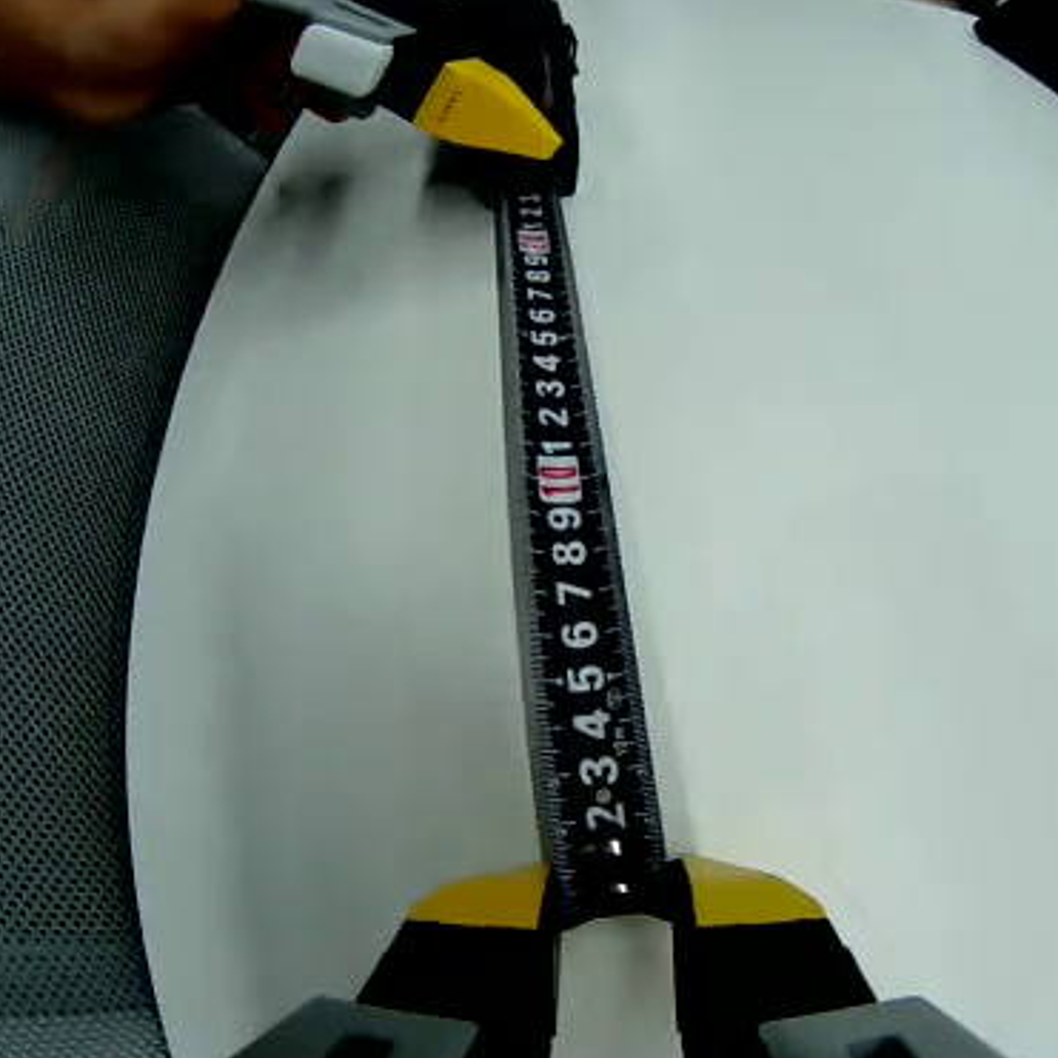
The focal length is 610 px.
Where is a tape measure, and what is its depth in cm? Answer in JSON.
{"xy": [586, 708], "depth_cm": 12.2}
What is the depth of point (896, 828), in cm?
12.1
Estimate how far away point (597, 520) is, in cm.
13.9
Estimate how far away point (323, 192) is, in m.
0.229
